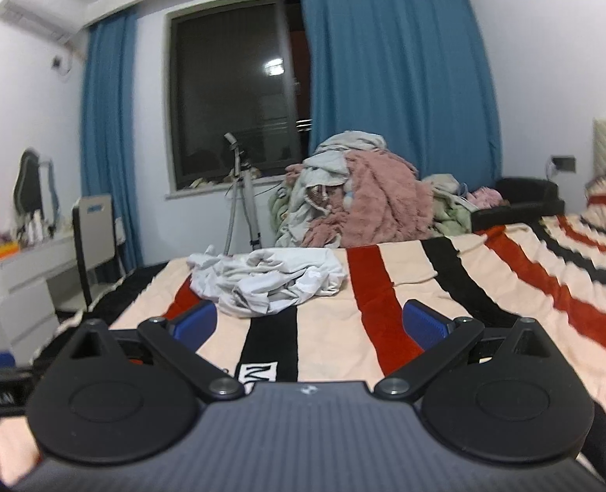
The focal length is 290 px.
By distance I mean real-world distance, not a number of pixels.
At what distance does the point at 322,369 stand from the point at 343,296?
0.772ft

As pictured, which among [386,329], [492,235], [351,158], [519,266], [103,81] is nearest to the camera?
[386,329]

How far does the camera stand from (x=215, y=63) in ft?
5.836

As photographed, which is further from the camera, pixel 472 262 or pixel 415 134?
pixel 415 134

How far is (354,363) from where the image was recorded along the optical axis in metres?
0.366

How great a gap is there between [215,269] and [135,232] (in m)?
1.611

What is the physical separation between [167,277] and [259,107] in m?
1.578

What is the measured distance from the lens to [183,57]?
1742 mm

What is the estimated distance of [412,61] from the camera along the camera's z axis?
1592 millimetres

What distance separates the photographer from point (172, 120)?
6.024ft

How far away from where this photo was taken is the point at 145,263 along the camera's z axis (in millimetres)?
1984

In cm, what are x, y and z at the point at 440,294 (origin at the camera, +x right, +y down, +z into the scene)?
(28.3, 10.2, 54.9)

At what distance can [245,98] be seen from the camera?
73.29 inches

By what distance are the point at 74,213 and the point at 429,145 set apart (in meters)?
2.135

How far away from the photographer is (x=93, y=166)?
1.677 m

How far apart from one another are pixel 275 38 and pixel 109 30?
141.2 cm

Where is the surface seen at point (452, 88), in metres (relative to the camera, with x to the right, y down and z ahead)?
(1.064, -1.116, 1.645)

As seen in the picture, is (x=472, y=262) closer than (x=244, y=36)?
Yes

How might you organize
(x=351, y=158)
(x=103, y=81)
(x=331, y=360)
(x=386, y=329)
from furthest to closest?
(x=103, y=81) > (x=351, y=158) > (x=386, y=329) > (x=331, y=360)

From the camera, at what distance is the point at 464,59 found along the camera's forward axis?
1574mm

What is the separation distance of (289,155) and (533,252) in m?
1.672

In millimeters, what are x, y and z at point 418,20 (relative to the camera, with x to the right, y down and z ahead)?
(833, -1633, 1507)

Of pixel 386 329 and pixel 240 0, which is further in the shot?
pixel 240 0
